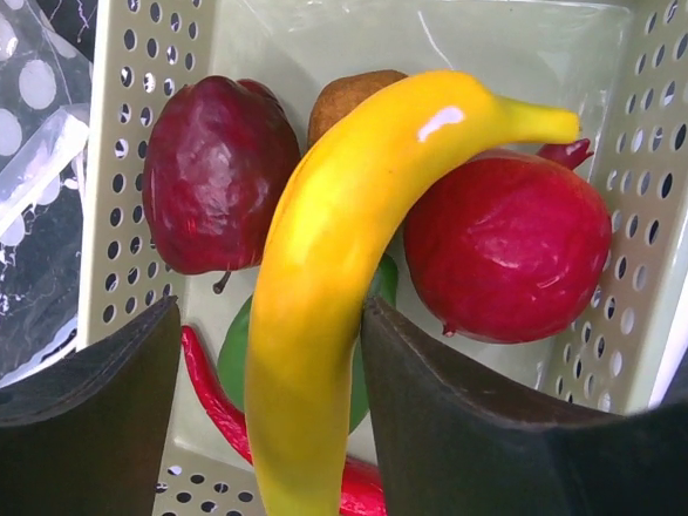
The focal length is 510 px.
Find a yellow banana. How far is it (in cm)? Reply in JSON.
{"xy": [341, 270], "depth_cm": 13.3}
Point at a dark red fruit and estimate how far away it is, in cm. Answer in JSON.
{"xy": [218, 176], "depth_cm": 20.0}
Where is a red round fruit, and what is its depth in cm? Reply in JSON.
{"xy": [505, 246], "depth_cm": 17.1}
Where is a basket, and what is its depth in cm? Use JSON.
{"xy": [120, 128], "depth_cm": 21.3}
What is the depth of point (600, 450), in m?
0.044
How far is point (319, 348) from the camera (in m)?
0.137
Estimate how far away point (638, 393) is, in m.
0.155
